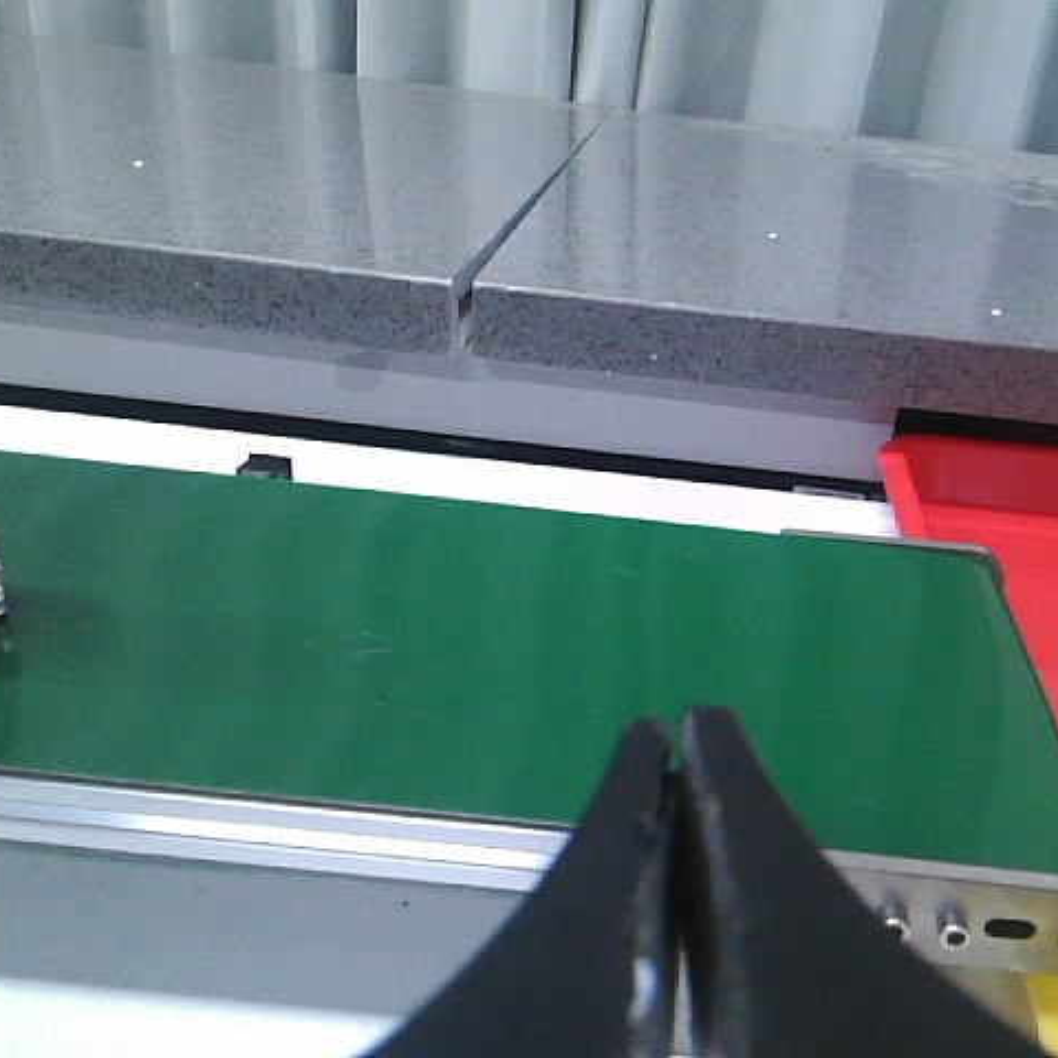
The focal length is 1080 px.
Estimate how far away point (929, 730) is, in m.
0.285
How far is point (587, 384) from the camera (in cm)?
53.8
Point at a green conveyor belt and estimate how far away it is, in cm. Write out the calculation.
Location: (212, 633)
Edge pixels: (13, 612), (1050, 719)
Size in pixels = √((1050 - 13)² + (719 - 612)²) = 1043 px
Physical size ≈ 28.2 cm
Depth = focal length × physical size / size in pixels = 1080 × 28.2 / 1043 = 29.2 cm
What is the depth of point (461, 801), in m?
0.248
